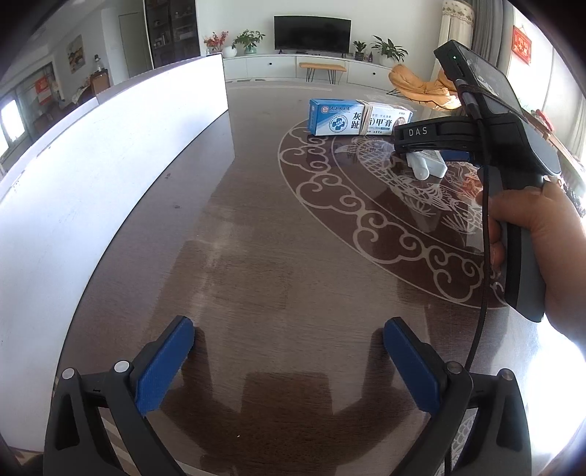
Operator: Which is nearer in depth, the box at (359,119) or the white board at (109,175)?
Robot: the white board
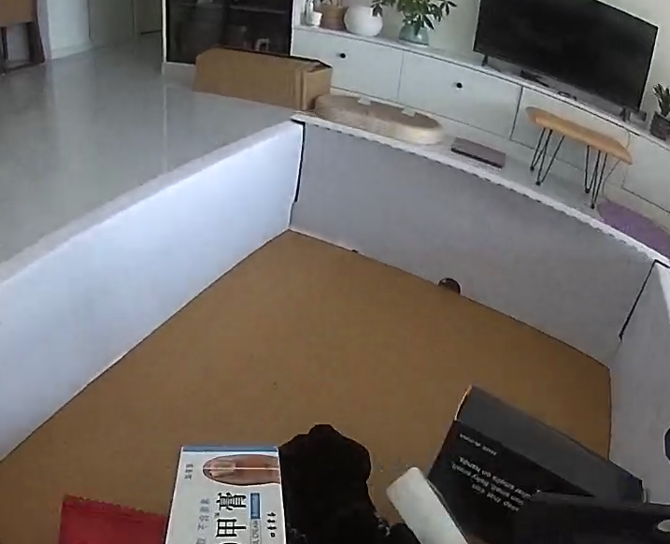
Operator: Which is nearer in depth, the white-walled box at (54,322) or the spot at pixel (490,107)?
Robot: the white-walled box at (54,322)
